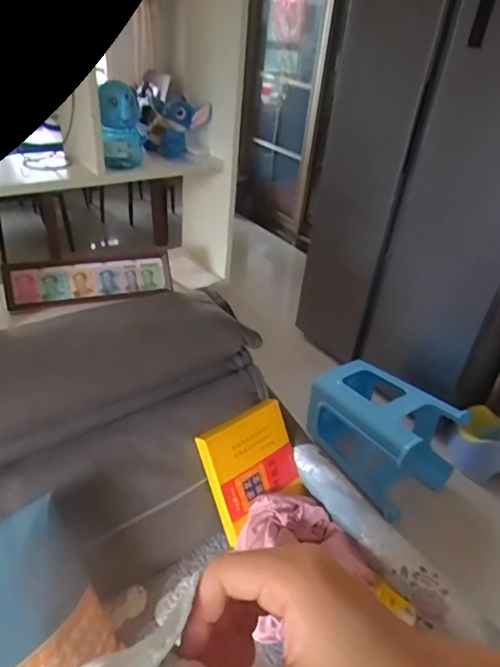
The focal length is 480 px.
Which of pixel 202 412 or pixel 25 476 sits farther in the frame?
pixel 202 412

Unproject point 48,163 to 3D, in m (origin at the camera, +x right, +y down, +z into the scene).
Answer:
(-0.489, -0.412, 1.157)

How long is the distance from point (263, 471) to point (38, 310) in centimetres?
65.0

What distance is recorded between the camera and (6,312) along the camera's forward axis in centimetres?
108.8

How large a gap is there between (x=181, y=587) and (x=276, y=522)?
244 millimetres

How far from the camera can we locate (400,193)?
2.235 metres

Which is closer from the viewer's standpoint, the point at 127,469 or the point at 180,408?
the point at 127,469

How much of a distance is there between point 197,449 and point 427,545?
1.335 meters

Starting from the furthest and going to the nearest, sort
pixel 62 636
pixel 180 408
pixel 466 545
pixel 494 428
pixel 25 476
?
1. pixel 494 428
2. pixel 466 545
3. pixel 180 408
4. pixel 25 476
5. pixel 62 636

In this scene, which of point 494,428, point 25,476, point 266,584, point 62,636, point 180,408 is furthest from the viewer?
point 494,428

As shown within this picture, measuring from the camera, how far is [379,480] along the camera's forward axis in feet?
6.454

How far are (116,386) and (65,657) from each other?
0.475 meters

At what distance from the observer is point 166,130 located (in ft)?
3.999

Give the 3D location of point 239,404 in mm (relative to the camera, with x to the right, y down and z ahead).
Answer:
(-26, 170, 1136)

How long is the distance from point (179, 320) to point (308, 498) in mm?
521

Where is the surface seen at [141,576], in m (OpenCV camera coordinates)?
(-0.238, 0.531, 1.041)

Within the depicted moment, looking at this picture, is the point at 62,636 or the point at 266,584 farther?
the point at 62,636

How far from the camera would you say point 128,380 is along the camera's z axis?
1.021 m

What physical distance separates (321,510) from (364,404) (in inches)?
34.20

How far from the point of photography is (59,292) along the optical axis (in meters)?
1.170

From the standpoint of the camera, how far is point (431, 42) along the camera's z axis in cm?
235.2

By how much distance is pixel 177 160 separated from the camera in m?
1.277

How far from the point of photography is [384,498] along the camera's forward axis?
1.968 meters
